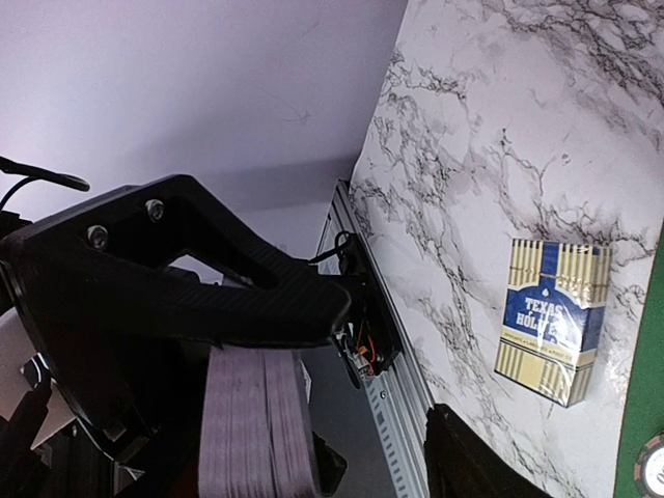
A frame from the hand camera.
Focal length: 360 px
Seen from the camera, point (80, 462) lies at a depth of 2718 mm.
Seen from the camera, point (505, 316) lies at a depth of 207 mm.
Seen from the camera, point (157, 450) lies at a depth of 107 mm.
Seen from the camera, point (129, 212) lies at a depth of 89 mm.
